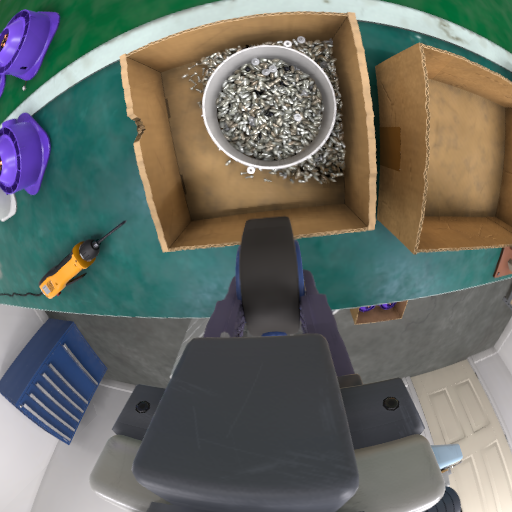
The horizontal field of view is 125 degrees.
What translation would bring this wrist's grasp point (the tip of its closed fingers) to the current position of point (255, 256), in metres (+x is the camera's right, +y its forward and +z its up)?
(-0.012, -0.039, 0.019)

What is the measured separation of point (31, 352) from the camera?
1.247 metres

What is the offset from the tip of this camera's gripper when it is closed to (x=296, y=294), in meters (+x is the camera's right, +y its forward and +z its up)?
(0.010, -0.044, -0.001)

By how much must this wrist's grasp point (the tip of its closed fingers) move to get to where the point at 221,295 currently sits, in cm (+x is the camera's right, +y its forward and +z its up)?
(-6.5, 19.2, -4.2)

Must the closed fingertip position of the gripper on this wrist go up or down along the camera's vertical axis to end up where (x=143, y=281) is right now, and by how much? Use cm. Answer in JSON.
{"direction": "down", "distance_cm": 2.3}

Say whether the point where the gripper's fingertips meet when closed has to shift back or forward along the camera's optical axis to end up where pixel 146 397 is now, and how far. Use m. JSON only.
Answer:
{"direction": "back", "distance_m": 0.112}

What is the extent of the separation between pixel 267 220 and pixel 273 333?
2.92 inches

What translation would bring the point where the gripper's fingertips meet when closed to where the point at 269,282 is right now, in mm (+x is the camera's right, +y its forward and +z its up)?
(-5, -44, 5)

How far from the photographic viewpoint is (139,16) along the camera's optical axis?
16.2cm

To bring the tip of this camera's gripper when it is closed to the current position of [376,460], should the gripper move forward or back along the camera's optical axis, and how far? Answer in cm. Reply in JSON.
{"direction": "back", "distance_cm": 13.6}

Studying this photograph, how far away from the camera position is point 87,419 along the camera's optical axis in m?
1.582

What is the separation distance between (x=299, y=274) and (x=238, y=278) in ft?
0.111

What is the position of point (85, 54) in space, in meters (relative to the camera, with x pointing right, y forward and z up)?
(-0.240, 0.180, 0.284)

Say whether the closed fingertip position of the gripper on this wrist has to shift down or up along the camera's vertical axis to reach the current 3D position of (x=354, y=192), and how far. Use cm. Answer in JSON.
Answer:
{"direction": "up", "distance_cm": 8.7}

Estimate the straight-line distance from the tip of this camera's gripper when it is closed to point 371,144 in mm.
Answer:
143

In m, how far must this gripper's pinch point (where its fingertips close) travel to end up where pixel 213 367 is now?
0.128

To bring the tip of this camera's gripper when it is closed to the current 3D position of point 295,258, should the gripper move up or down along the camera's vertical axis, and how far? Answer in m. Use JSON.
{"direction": "up", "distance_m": 0.018}

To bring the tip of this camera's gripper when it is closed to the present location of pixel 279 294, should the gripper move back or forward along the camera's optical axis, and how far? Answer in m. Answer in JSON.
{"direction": "back", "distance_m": 0.044}

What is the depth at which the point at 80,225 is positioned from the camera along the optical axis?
31.5 centimetres
